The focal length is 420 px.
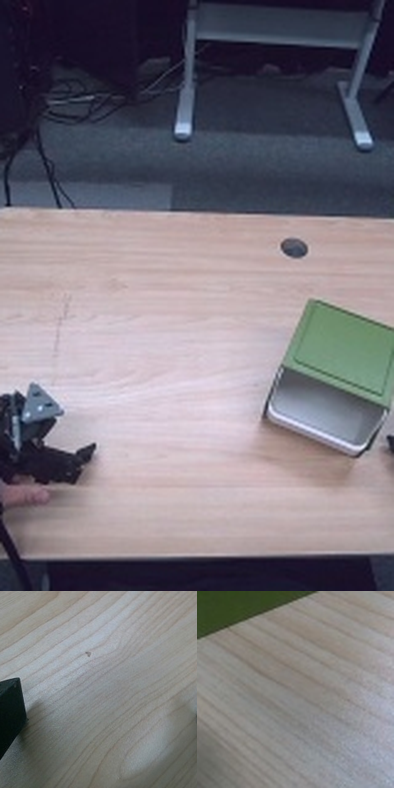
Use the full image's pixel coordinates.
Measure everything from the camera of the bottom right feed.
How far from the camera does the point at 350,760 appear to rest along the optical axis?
0.348 feet

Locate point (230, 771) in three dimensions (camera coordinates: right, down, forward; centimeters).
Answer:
(-1.6, 2.1, 10.5)

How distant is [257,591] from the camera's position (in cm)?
12.3

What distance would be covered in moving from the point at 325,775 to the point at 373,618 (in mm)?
53

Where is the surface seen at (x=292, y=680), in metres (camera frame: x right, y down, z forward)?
(-0.001, -0.002, 0.118)

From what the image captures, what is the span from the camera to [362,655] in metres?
0.12

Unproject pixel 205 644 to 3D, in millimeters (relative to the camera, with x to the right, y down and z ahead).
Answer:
(-27, -13, 125)

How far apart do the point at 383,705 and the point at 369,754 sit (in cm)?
1.5

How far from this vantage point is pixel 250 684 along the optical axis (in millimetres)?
118

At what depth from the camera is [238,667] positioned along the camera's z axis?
0.396 ft

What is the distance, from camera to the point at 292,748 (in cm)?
10.8

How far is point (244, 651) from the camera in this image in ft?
0.40

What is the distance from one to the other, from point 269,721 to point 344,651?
0.03 meters

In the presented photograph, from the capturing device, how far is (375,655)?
12.2 centimetres

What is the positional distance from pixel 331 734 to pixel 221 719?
2.9 cm

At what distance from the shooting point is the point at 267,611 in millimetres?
131
